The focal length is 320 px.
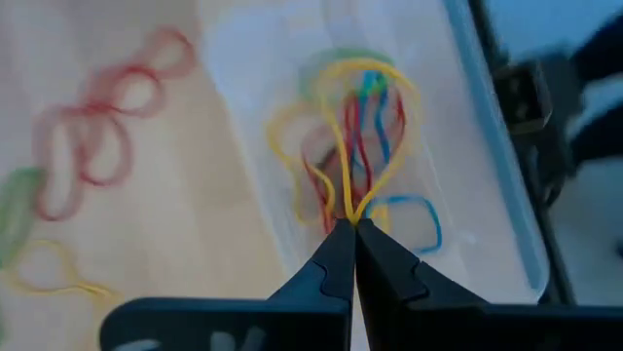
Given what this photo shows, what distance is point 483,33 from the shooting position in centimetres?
24.0

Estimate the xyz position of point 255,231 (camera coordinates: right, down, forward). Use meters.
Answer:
(-0.045, 0.040, 0.240)

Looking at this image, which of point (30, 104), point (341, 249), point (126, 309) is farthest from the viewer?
point (30, 104)

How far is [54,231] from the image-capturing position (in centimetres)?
23.6

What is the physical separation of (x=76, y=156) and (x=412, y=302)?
27.1cm

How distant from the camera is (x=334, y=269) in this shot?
0.07 m

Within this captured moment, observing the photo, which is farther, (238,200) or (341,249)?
(238,200)

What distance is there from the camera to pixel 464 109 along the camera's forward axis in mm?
243

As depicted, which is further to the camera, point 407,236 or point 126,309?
point 407,236

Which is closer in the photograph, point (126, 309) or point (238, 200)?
point (126, 309)

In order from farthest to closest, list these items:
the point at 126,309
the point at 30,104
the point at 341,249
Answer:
1. the point at 30,104
2. the point at 341,249
3. the point at 126,309

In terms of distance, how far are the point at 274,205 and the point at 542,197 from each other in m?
0.21

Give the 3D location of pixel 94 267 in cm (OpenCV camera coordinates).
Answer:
(-16.7, 6.7, 23.7)

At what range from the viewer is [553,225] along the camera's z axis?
0.24 meters

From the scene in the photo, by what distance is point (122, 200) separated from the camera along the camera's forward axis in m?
0.24

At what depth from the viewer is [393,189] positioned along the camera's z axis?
241 millimetres

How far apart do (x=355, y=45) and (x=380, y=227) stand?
0.462 ft

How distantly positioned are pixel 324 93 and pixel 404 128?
67mm

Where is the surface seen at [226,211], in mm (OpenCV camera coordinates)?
(-67, 24, 239)

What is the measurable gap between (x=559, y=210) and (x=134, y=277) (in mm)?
331

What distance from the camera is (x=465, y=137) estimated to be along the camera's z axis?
24.3cm

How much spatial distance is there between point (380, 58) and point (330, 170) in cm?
9.4

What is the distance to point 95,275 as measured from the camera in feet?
0.78
